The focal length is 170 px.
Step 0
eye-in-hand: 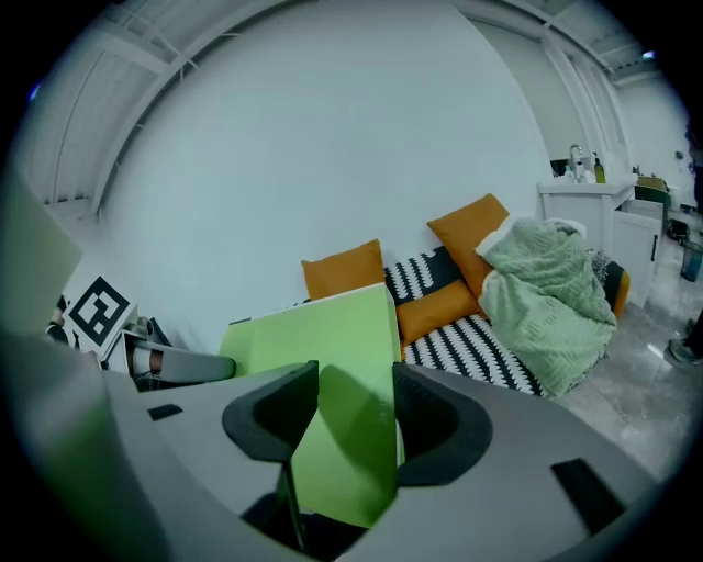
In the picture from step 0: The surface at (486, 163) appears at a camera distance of 62 cm.
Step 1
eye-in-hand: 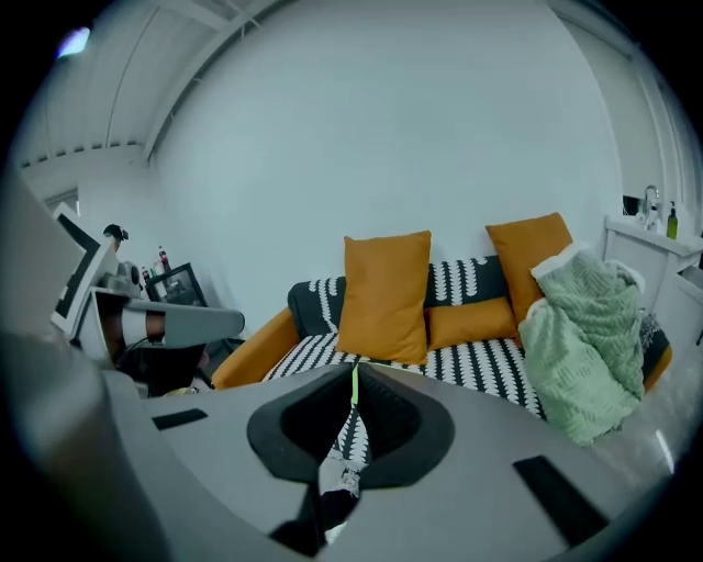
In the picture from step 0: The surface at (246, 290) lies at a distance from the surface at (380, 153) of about 104 cm.
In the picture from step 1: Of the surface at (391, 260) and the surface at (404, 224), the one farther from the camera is the surface at (404, 224).
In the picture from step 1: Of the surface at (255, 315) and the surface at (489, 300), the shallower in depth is the surface at (489, 300).
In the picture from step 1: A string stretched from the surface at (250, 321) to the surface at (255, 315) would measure 13 cm.
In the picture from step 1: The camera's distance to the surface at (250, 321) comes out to 138 cm.
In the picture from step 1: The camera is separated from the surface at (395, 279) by 60 cm.
